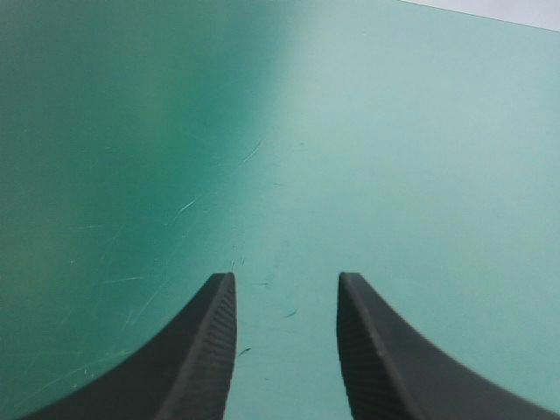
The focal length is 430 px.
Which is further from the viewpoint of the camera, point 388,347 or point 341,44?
point 341,44

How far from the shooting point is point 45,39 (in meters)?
0.421

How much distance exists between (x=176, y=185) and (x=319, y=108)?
6.33 inches

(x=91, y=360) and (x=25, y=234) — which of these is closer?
(x=91, y=360)

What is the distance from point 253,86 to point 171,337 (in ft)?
1.150

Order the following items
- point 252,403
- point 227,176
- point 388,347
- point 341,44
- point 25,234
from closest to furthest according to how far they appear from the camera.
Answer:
point 388,347 → point 252,403 → point 25,234 → point 227,176 → point 341,44

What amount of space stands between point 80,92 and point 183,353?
0.344 meters

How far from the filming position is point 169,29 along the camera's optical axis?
47.1cm

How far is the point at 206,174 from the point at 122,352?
0.138 m

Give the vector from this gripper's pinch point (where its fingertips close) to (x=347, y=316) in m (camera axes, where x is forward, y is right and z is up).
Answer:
(-0.017, 0.015, 0.001)

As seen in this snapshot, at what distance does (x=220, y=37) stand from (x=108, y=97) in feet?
0.525

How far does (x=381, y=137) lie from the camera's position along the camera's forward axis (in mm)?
377

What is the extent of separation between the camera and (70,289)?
9.31 inches

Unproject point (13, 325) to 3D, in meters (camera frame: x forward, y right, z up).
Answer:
(0.218, -0.133, -0.068)

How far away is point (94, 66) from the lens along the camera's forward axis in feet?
1.310

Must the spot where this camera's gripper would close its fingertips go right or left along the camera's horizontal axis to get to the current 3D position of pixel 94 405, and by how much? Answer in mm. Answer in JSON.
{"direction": "left", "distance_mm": 28}

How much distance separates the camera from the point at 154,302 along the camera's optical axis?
0.777ft

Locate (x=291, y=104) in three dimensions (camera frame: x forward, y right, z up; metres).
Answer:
(0.397, 0.012, 0.078)

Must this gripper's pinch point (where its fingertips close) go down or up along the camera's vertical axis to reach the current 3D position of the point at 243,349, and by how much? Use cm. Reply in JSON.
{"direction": "down", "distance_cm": 5.1}

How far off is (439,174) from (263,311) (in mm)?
192

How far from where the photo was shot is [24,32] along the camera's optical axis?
1.394ft

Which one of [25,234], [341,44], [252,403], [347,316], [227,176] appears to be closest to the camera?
[347,316]

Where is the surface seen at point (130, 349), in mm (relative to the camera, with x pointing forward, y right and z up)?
(217, -74, -80)

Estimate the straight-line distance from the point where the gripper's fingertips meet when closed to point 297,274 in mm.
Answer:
142

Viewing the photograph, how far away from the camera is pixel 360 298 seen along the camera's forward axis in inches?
3.96

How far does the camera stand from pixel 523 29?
60.5cm

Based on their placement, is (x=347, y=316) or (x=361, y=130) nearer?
(x=347, y=316)
